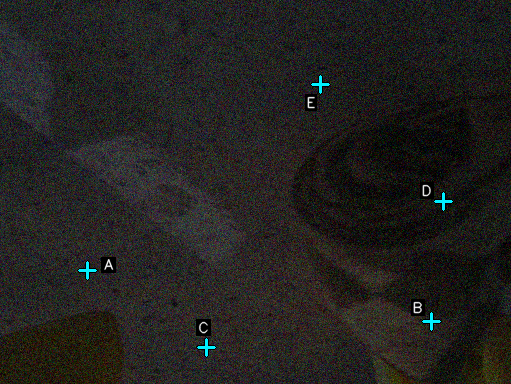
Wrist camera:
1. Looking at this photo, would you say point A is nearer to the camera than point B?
no
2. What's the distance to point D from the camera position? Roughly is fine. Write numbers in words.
four inches
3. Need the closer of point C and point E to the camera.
point E
